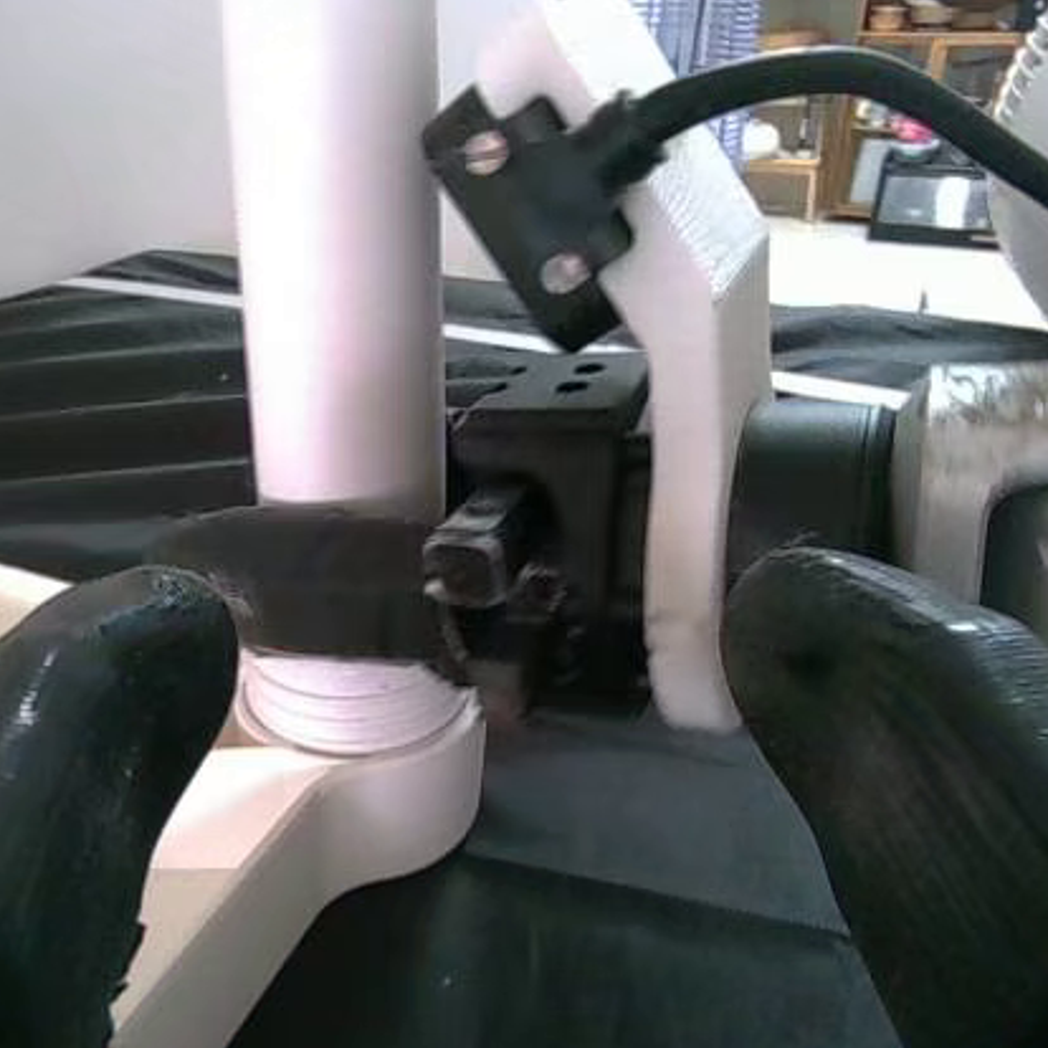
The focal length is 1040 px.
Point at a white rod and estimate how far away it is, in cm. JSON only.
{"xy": [325, 34], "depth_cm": 18.4}
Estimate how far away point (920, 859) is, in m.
0.069
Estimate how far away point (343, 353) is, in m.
0.208
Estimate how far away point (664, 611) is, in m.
0.177
